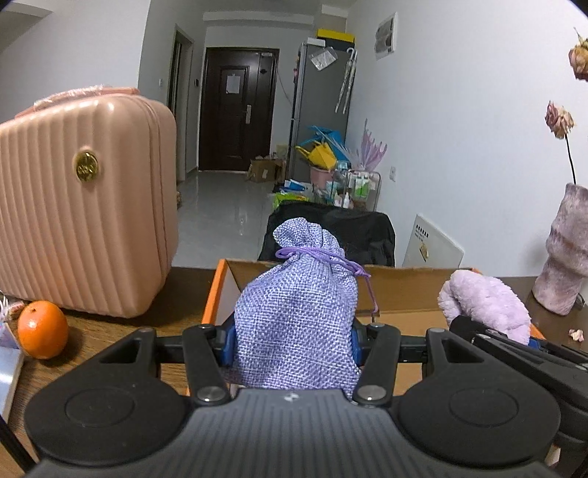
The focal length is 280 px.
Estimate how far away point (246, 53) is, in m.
3.579
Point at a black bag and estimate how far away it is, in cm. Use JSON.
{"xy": [366, 236], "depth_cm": 106.1}
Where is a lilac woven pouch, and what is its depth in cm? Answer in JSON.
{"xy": [294, 314], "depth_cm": 12.0}
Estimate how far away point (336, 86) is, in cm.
243.8
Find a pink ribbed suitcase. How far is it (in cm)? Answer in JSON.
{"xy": [88, 211], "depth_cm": 19.6}
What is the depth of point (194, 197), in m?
3.137
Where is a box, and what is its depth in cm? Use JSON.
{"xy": [407, 294], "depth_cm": 32.9}
